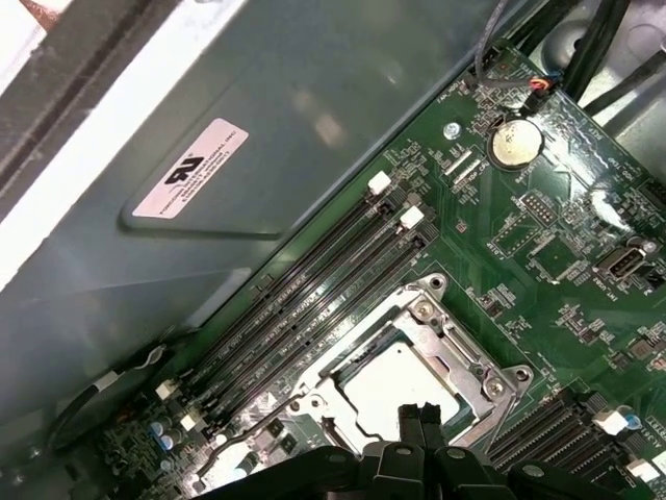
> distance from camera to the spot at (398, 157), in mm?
Close to 192 mm.
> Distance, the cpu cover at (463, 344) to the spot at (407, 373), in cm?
Just about 2.8 cm.
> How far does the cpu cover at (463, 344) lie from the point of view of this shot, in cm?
Approximately 18.2 cm.
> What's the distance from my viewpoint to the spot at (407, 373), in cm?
Depth: 18.6 cm.
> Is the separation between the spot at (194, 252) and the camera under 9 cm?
no
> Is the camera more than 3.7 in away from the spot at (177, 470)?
yes
